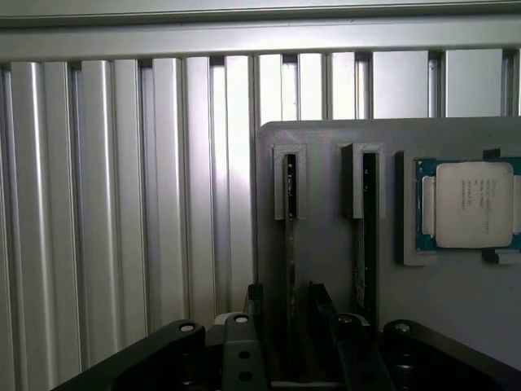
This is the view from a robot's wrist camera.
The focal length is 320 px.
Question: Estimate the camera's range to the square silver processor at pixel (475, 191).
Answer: ~0.15 m.

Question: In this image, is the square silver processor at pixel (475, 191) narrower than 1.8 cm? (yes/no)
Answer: No.

